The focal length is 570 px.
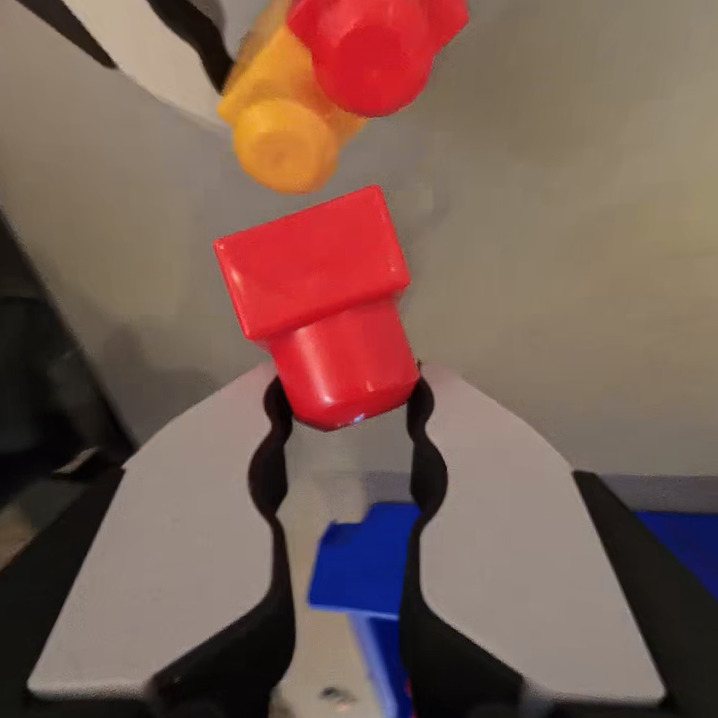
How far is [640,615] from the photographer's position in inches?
2.68

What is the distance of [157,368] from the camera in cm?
39.1

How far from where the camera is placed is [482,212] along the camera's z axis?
0.28 metres

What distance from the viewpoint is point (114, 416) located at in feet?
1.73

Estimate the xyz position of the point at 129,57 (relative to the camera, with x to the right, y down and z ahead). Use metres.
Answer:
(-0.065, -0.083, 0.169)

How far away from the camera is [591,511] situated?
8.5 centimetres

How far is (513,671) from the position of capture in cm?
6.1

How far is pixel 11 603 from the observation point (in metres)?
0.07

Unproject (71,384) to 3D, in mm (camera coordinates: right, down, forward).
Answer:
(-251, 27, 494)

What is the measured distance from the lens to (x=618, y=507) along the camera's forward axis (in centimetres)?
8.5

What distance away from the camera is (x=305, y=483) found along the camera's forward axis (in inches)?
15.64
